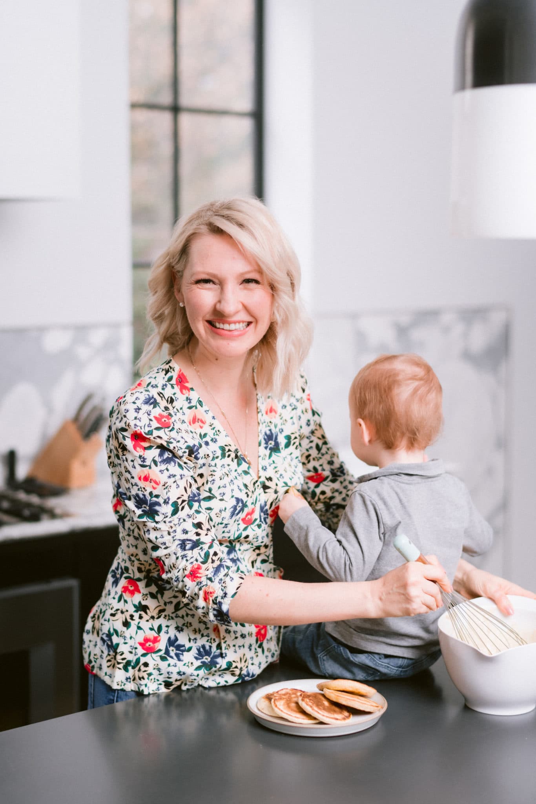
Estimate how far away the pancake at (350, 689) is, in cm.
117.6
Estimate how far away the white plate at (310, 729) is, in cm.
110.4
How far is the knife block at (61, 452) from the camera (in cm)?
271.7
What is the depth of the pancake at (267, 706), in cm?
115.7
